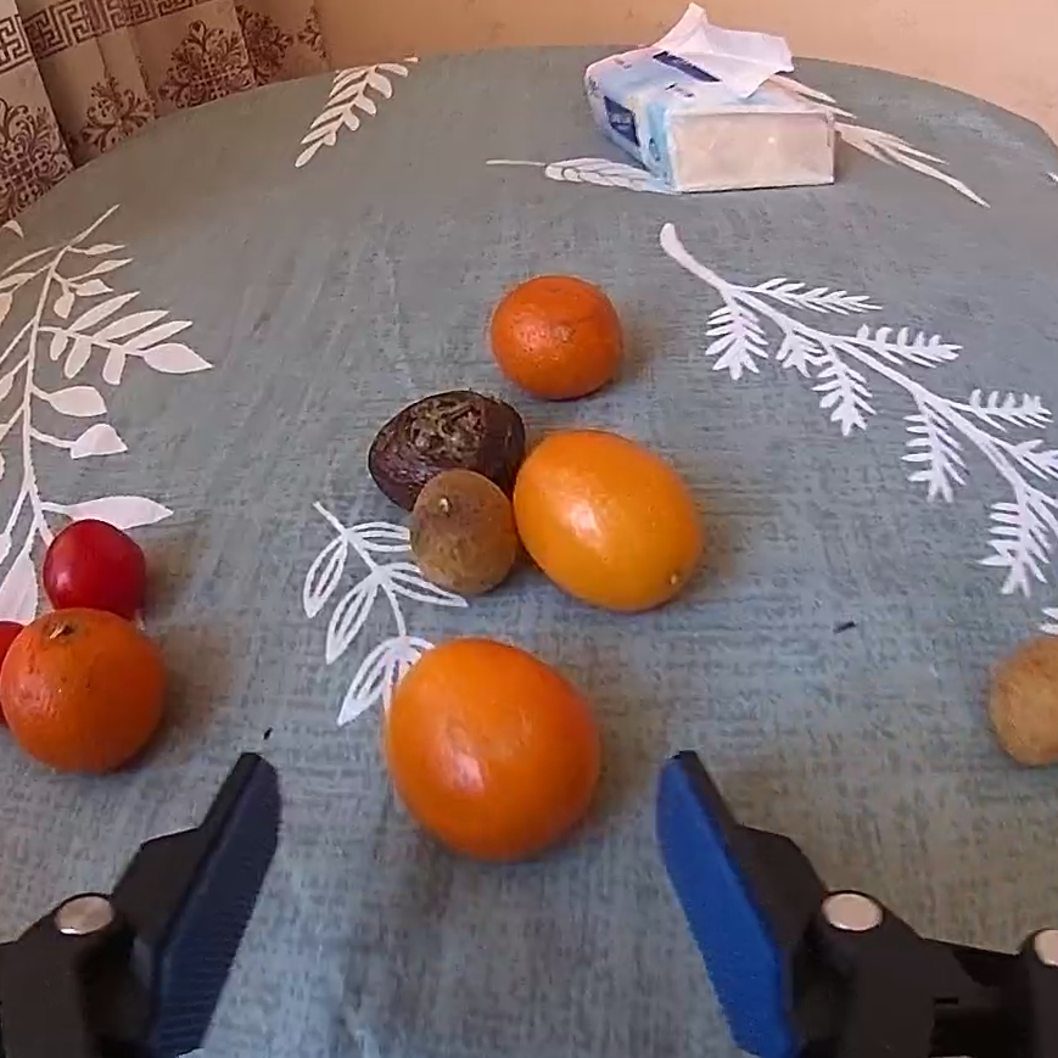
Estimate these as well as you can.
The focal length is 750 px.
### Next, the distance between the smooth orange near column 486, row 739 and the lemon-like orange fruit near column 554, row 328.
That's roughly 12.9 centimetres.

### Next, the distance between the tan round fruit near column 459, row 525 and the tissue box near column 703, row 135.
That's roughly 25.4 centimetres.

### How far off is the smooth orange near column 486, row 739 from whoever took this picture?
Looks like 12.1 centimetres.

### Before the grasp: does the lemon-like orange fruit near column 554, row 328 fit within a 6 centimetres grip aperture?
Yes

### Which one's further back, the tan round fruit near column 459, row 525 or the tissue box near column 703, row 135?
The tissue box lies farther out.

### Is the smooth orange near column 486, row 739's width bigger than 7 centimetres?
No

